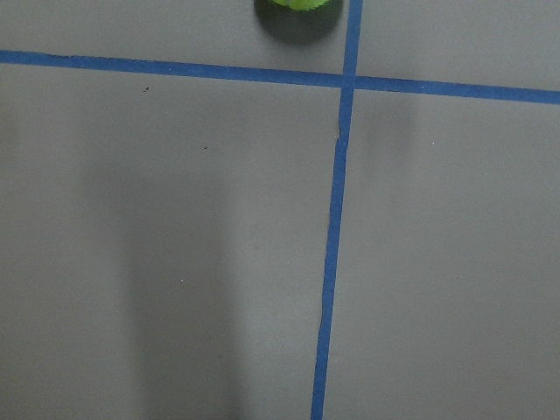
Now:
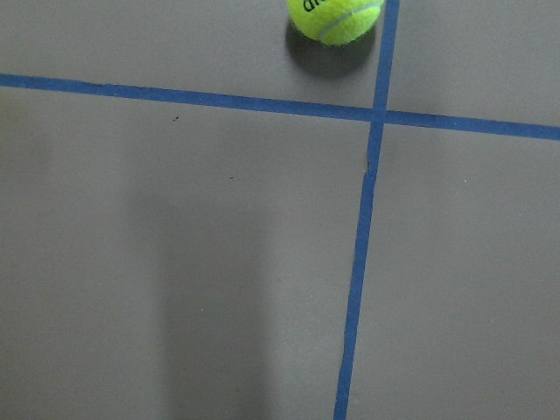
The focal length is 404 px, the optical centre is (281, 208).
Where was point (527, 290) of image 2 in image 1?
[493, 247]
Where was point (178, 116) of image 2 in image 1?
[148, 87]
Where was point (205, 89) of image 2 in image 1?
[174, 59]
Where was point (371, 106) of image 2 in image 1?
[341, 72]
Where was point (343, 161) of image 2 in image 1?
[315, 128]
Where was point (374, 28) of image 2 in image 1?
out of view
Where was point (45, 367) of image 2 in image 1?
[27, 345]
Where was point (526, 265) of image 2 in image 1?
[492, 223]
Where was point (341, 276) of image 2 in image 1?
[317, 240]
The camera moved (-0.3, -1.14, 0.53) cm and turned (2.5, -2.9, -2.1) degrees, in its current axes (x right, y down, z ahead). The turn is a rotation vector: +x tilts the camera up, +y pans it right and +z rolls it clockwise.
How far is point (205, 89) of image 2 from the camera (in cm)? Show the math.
Match in image 1: (174, 59)
Lens distortion: small
Without the rotation = (174, 59) rotated by (-2.5, 2.9, 2.1) degrees = (202, 77)
Disparity in y = 77 - 89 = -12 px
Pixels from centre = 77 - 208 = -131 px
Depth = (focal length * move down - pixels from centre * move ahead) / disparity = (404 * (-1.14) - (-131) * 0.53) / (-12) = (-460.56 - (-69.43)) / (-12) = -391.13 / (-12) = 32.6 cm
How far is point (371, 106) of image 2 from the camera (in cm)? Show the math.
Match in image 1: (341, 72)
Lens distortion: small
Without the rotation = (341, 72) rotated by (-2.5, 2.9, 2.1) degrees = (366, 93)
Disparity in y = 93 - 106 = -13 px
Pixels from centre = 93 - 208 = -115 px
Depth = (focal length * move down - pixels from centre * move ahead) / disparity = (404 * (-1.14) - (-115) * 0.53) / (-13) = (-460.56 - (-60.95)) / (-13) = -399.61 / (-13) = 30.7 cm
